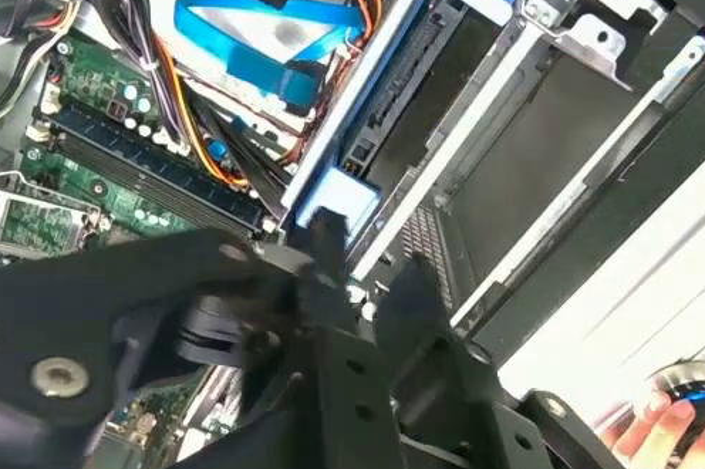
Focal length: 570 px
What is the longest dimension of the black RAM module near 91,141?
approx. 132 millimetres

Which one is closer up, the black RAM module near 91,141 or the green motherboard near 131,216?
the black RAM module

